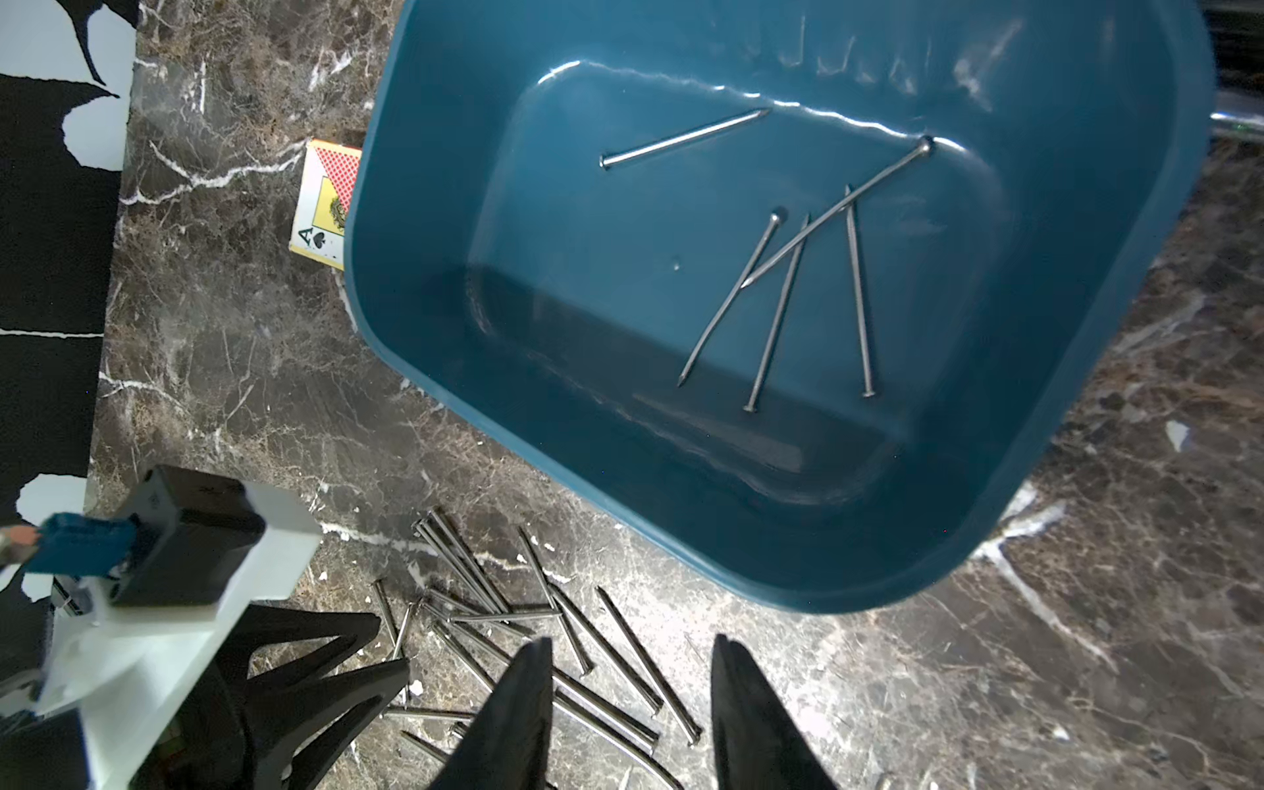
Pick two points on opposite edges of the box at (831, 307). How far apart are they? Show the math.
Real size ≈ 23.8 cm
Endpoints: (351, 307), (1127, 307)
Apparent size = 1127 - 351 = 776 px
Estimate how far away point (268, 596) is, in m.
0.15
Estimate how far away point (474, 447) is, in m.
0.25
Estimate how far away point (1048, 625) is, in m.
0.15
